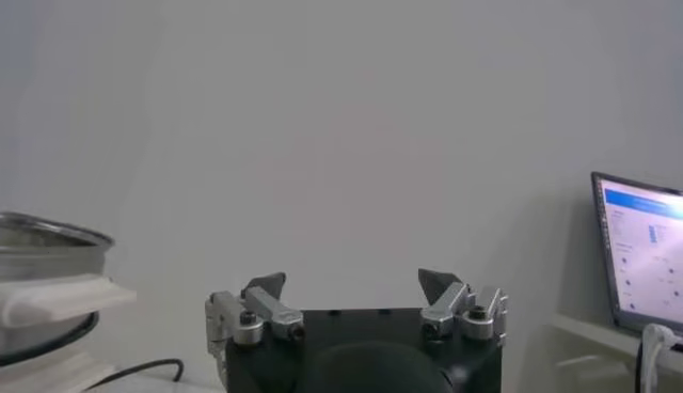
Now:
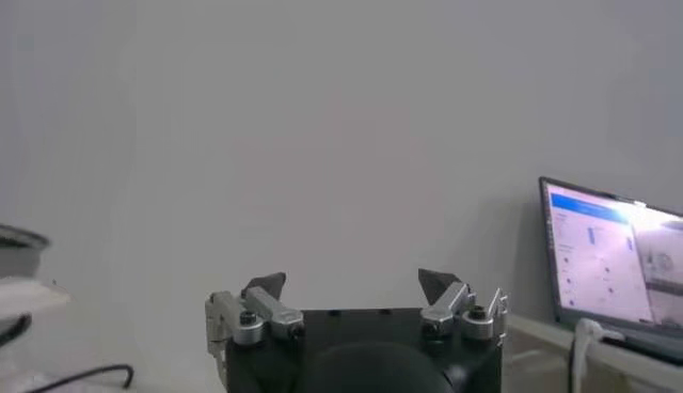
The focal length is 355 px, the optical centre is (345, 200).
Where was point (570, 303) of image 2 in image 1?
[630, 307]
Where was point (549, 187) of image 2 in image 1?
[603, 183]
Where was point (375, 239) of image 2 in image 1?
[417, 238]
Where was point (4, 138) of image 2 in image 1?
[66, 142]
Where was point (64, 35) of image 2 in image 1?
[117, 43]
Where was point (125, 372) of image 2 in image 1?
[175, 366]
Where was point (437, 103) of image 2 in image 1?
[480, 97]
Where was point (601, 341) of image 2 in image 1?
[672, 348]
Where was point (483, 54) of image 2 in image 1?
[529, 45]
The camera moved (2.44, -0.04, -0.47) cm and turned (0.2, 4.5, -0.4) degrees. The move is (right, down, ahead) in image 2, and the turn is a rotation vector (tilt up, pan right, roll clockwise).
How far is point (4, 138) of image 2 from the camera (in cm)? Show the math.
In image 1: (66, 142)
Lens distortion: small
Without the rotation = (66, 142) rotated by (-0.2, -4.5, 0.4) degrees = (18, 137)
Disparity in x = 18 - 4 = 14 px
Pixels from centre = 18 - 345 = -327 px
Depth = (focal length * move right - pixels from centre * move ahead) / disparity = (355 * 2.44 - (-327) * (-0.47)) / 14 = (866.2 - 153.69) / 14 = 712.51 / 14 = 50.9 cm
